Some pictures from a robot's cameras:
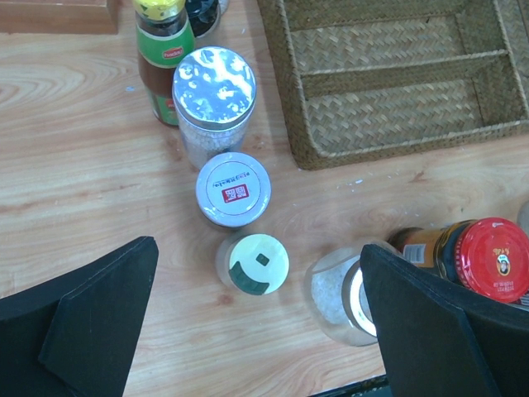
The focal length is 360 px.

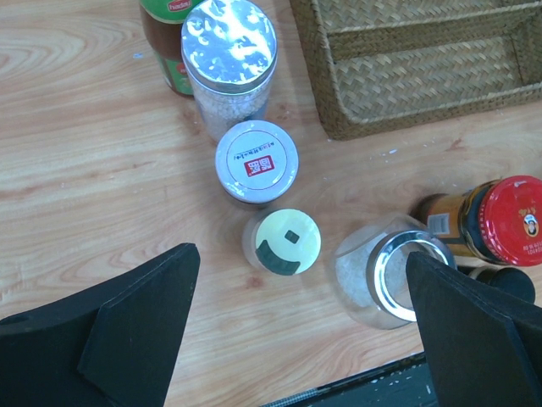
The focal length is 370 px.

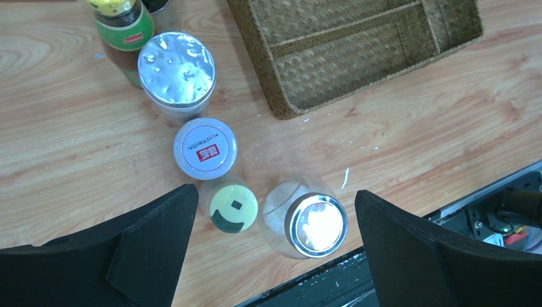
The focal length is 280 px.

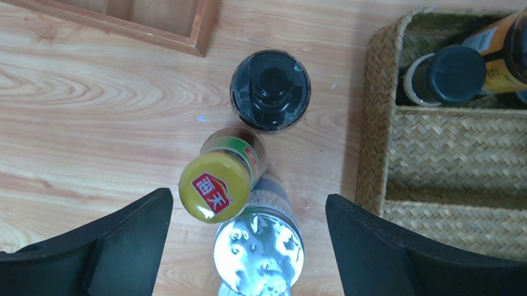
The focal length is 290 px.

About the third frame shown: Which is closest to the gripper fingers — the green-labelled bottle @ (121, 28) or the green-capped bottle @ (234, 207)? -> green-capped bottle
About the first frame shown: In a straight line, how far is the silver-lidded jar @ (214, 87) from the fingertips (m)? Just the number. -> 0.135
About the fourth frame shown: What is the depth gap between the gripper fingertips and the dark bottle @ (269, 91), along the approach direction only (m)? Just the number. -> 0.078
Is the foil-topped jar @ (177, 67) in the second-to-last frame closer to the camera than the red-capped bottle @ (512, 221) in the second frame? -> yes
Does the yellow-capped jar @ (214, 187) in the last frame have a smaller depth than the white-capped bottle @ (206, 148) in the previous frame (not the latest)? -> yes
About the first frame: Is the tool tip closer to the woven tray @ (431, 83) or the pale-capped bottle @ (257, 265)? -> pale-capped bottle
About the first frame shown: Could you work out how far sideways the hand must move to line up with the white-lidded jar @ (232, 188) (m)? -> left 0.022
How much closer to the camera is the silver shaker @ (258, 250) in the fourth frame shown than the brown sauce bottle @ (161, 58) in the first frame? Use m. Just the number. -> 0.076
